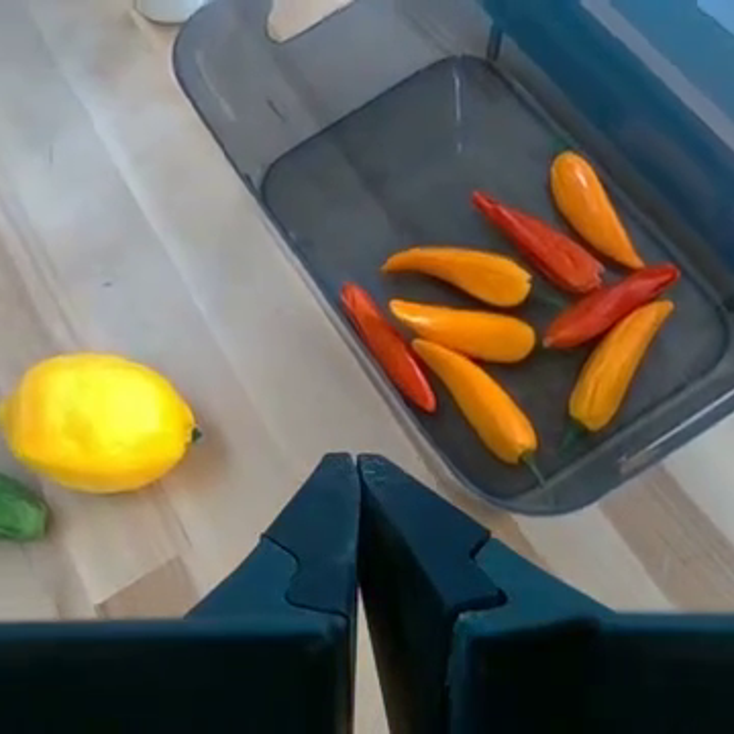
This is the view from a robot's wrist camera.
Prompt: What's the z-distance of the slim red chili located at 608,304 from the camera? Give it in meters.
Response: 0.237 meters.

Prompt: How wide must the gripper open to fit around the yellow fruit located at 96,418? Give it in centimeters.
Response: 6.2 centimeters.

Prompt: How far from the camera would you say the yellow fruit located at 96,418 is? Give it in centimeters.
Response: 21.9 centimeters.

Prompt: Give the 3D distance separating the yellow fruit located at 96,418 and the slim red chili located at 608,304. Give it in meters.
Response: 0.184 meters.

